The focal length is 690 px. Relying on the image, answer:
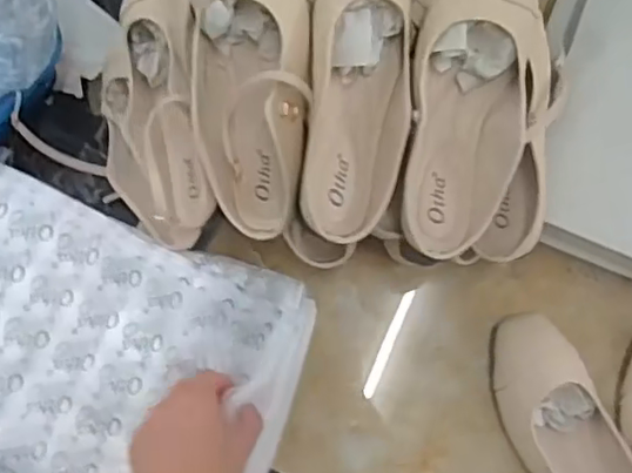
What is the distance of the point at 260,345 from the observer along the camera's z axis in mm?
575

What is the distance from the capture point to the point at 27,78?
0.582m

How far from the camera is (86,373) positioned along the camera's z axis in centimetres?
57.0

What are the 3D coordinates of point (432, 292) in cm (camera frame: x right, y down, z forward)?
(10.5, 5.0, 62.0)

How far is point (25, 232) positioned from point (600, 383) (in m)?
0.505

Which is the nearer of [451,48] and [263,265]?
[451,48]

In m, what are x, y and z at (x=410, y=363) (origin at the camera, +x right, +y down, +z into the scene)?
(0.084, 0.112, 0.614)

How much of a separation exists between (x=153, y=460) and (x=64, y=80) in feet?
1.211

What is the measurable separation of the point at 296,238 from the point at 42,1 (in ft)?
0.933

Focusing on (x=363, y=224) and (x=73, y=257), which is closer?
(x=363, y=224)

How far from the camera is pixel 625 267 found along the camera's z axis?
57.4 centimetres

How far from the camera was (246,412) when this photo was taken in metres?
0.547

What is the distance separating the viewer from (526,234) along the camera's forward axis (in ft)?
1.688

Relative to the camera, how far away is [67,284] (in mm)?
580

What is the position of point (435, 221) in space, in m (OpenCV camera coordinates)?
(0.088, -0.011, 0.507)

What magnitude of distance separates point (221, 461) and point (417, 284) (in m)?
0.229

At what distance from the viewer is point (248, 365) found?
577mm

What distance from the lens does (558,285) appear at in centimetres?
61.5

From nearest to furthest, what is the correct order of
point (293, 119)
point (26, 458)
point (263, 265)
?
1. point (293, 119)
2. point (26, 458)
3. point (263, 265)

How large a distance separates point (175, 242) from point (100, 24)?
24.2 centimetres

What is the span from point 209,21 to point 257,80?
52mm

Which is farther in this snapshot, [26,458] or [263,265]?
[263,265]

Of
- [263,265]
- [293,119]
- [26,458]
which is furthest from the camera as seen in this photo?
[263,265]
